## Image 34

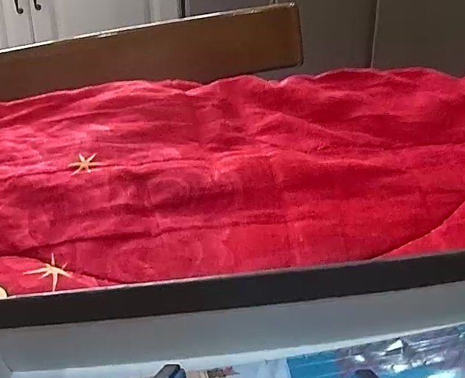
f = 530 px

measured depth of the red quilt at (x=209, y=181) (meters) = 0.294
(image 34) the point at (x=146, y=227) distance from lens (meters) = 0.270
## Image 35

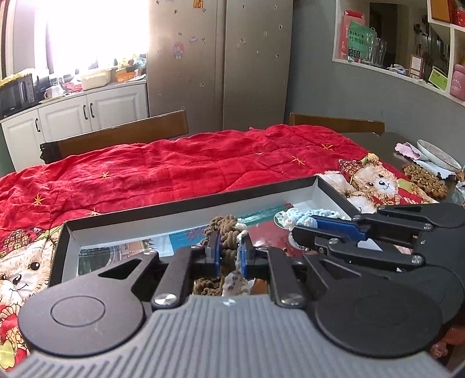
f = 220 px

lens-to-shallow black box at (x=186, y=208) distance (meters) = 0.228
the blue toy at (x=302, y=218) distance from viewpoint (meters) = 0.184
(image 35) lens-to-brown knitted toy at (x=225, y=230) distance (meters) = 0.147
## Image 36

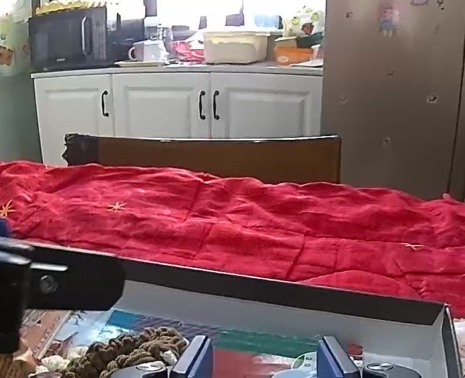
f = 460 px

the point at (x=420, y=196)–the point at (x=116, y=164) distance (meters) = 0.895
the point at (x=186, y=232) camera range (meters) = 0.395
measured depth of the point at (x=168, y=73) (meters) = 1.780
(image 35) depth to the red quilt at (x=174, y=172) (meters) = 0.332
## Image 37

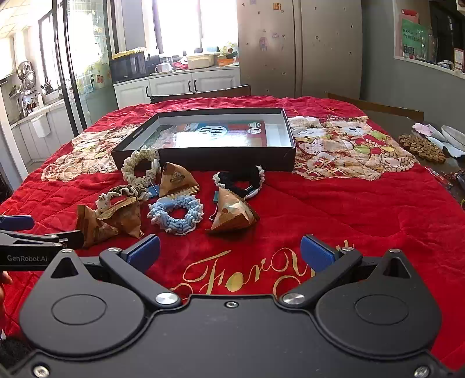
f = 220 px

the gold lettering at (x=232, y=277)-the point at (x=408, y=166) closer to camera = gold lettering at (x=232, y=277)
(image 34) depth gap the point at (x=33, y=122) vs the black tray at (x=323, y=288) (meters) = 0.178
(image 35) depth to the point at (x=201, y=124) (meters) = 1.280
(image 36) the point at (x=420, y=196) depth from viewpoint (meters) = 1.253
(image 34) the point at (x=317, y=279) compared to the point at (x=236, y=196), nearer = point at (x=317, y=279)
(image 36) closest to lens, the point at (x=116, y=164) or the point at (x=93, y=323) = point at (x=93, y=323)
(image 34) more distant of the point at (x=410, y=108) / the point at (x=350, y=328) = point at (x=410, y=108)
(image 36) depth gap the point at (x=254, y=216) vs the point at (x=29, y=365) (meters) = 0.218
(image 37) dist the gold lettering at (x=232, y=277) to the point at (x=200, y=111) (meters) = 0.422
